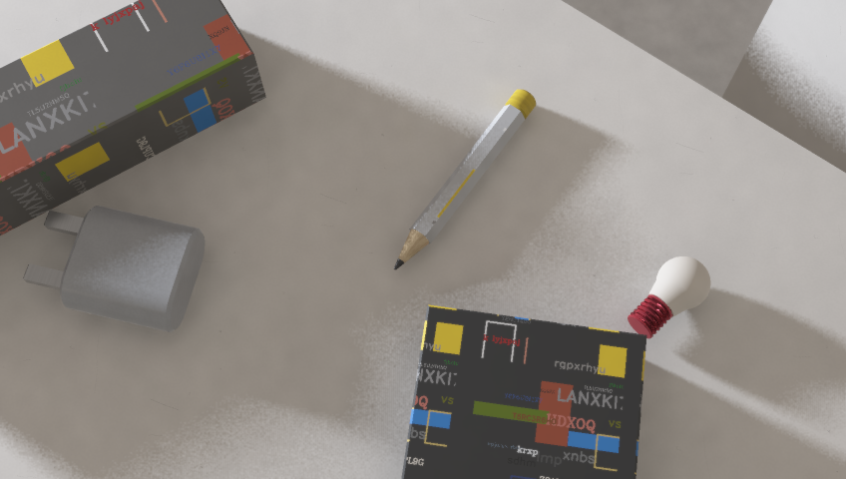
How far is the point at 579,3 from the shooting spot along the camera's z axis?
3.460ft

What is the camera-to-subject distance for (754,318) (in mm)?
420

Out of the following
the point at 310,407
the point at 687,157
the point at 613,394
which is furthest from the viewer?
the point at 687,157

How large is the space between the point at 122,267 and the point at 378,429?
0.110 m

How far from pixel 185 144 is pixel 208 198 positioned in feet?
0.085

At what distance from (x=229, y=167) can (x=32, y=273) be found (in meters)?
0.085

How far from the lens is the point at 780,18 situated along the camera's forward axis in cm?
53.4

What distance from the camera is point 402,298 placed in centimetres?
42.3

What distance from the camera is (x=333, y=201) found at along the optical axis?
0.437 meters

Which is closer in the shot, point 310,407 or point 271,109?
point 310,407

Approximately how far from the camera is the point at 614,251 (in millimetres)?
430

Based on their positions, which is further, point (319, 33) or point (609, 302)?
point (319, 33)

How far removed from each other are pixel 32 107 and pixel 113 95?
0.030m

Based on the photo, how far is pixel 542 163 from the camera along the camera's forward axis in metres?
0.443

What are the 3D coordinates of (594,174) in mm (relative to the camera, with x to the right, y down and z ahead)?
(68, -26, 441)

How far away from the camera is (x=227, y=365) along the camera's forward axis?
414 millimetres

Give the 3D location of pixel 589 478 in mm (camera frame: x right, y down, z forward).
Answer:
(56, 80, 372)
